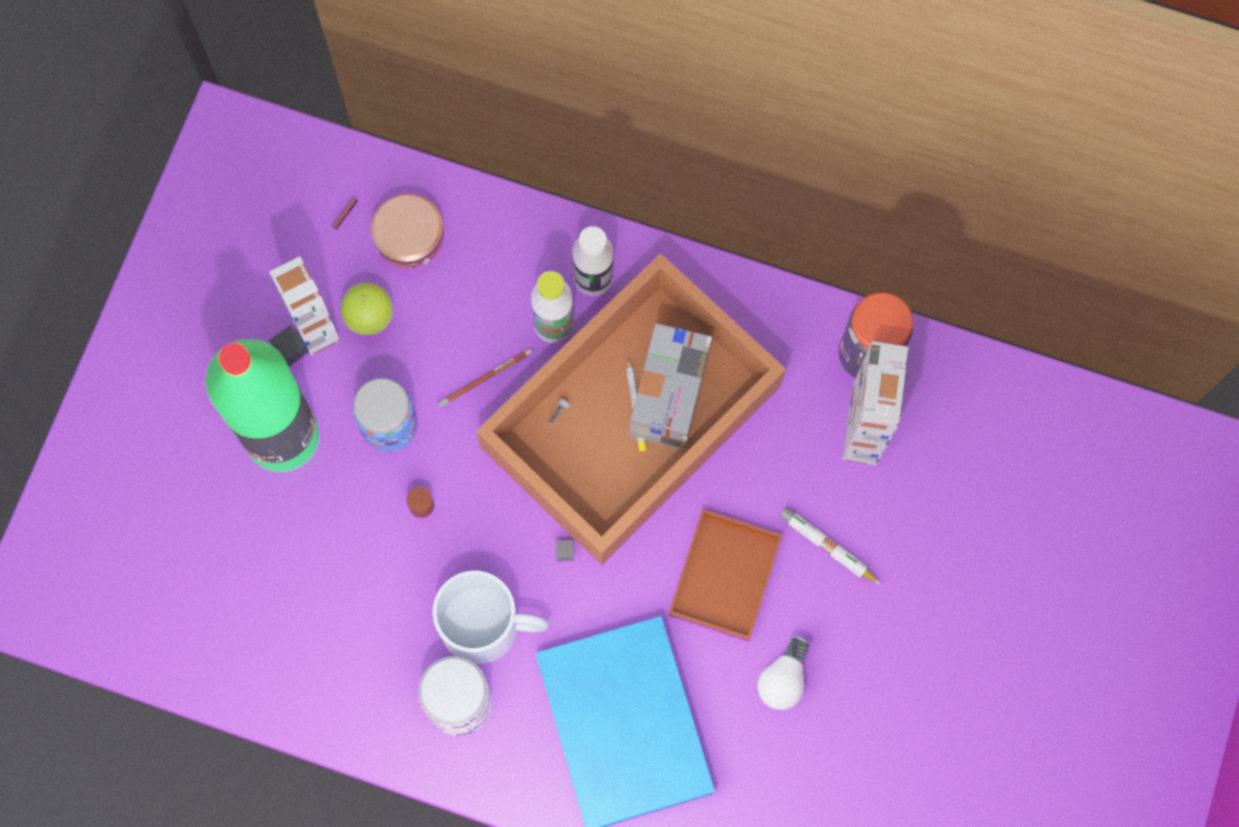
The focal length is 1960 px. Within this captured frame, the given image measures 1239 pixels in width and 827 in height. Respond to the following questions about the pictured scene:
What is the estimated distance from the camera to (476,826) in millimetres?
2912

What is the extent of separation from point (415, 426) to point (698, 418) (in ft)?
1.082

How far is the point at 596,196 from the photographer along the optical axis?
123.19 inches

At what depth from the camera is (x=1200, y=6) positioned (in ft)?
10.648

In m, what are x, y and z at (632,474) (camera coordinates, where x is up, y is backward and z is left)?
(-0.071, -2.284, -0.015)

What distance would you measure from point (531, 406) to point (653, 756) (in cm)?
42.8

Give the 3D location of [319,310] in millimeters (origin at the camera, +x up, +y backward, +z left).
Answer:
(116, -2204, 336)

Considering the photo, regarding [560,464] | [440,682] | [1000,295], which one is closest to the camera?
[440,682]

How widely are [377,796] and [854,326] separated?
1.160 m

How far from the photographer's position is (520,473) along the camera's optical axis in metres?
2.209

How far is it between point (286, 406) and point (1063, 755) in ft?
3.103

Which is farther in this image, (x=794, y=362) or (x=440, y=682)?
(x=794, y=362)

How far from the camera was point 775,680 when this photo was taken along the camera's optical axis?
2.175 meters

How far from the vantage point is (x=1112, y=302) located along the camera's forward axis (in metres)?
2.834

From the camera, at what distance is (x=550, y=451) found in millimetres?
2290

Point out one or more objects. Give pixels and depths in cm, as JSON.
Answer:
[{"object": "can", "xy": [407, 230], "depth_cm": 232.7}, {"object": "marker", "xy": [827, 544], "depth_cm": 225.1}]

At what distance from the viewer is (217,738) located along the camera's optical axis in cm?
294.3

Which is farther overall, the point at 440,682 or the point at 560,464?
the point at 560,464
